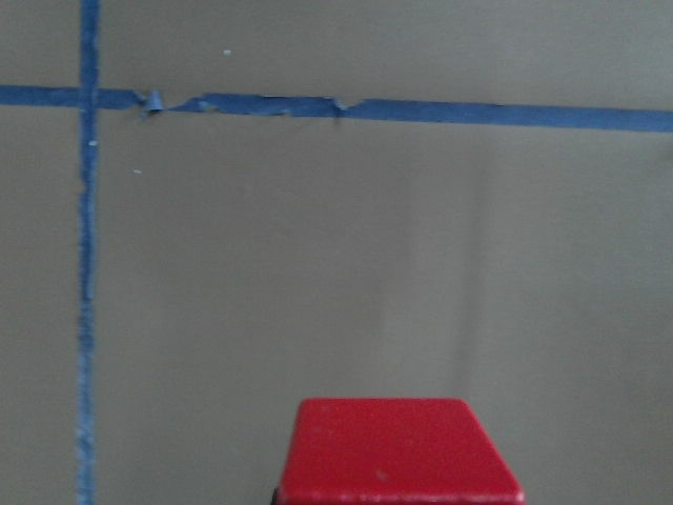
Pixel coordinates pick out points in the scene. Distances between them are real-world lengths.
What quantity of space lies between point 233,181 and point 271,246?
0.038 m

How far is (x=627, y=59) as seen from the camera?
23.3 centimetres

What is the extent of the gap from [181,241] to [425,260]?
0.407 feet

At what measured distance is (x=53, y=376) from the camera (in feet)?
0.836

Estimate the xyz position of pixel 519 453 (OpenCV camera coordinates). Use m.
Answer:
(0.093, 0.103, 0.247)

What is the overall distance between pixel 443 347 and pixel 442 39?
0.152m

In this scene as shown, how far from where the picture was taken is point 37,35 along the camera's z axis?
0.808 feet

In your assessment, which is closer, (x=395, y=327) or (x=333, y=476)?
(x=333, y=476)

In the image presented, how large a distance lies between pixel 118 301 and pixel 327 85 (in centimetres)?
15.3

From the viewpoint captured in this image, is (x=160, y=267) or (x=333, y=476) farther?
(x=160, y=267)

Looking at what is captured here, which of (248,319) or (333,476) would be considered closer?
(333,476)

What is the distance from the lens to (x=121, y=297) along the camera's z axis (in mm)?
251

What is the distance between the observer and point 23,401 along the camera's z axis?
0.256 meters

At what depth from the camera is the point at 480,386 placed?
246mm

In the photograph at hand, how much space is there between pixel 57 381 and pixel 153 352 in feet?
0.177

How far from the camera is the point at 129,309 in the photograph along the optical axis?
0.251 meters

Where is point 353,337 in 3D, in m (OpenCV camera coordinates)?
(0.008, 0.044, 0.247)

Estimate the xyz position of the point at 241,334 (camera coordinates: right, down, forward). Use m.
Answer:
(-0.049, 0.043, 0.249)

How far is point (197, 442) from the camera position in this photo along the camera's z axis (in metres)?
0.253

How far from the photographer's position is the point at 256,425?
9.90 inches

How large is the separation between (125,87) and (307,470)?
0.205 m
